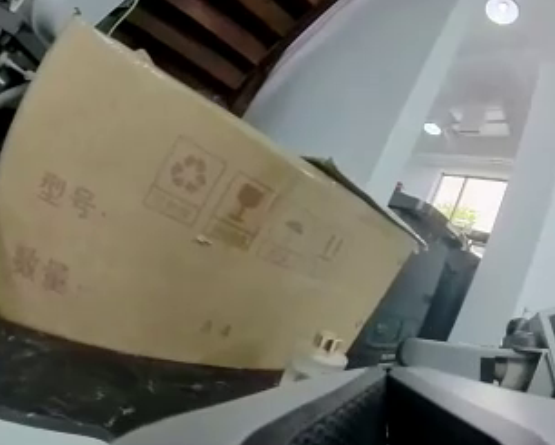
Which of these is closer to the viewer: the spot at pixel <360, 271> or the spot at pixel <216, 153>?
spot at pixel <216, 153>
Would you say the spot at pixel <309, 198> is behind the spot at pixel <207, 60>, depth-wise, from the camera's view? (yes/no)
No
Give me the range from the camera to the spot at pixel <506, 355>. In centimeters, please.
14.5
